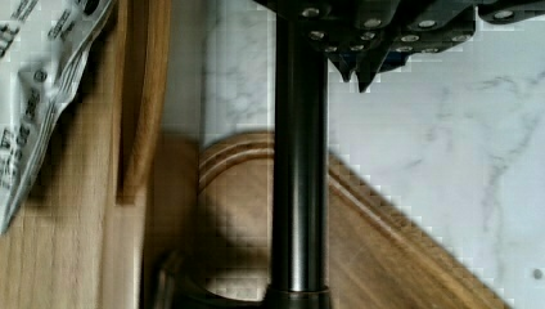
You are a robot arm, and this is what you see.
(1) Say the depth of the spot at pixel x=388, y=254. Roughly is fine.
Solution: 21 cm
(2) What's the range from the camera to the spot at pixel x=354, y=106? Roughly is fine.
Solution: 23 cm
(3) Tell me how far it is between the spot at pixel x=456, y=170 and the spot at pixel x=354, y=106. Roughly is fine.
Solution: 7 cm
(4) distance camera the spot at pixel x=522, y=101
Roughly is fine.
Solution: 23 cm
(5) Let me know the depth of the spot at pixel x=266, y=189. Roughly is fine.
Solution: 21 cm
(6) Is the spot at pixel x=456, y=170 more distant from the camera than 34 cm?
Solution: No
